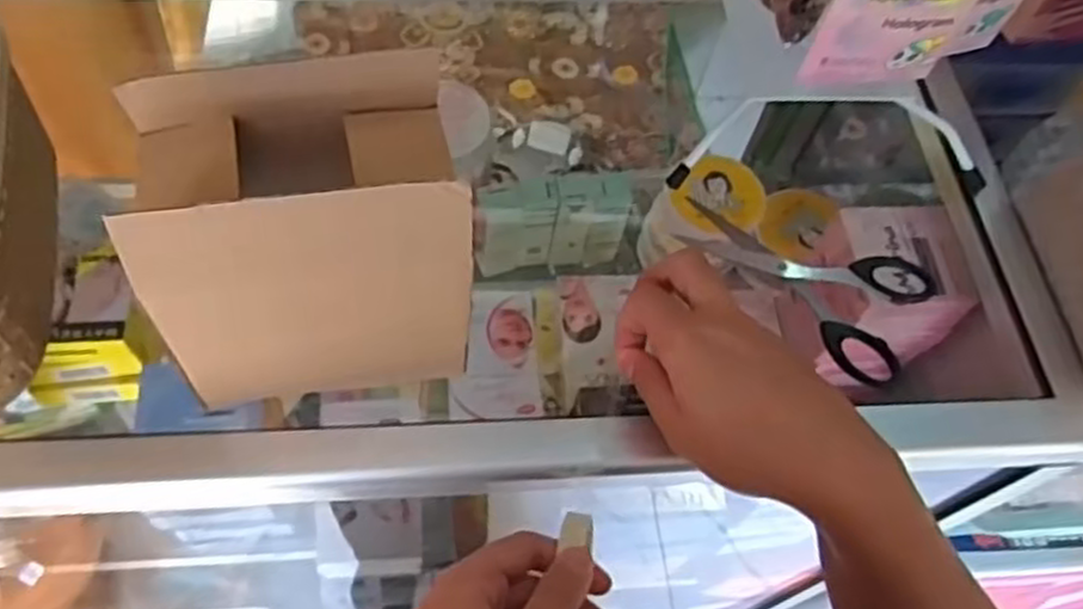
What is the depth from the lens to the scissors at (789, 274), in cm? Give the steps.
Edge pixels: (683, 184), (888, 383)
Real size across the view ≈ 16.7 cm
Apparent size = √((888 - 683)² + (383 - 184)²) = 286 px
Focal length ≈ 860 px
Distance = focal length × real size / apparent size = 860 × 16.7 / 286 = 50.2 cm
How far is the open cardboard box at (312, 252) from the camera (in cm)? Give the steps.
Edge pixels: (106, 225), (472, 225)
Real size across the view ≈ 16.6 cm
Apparent size = 472 - 106 = 366 px
Distance = focal length × real size / apparent size = 860 × 16.6 / 366 = 39.0 cm
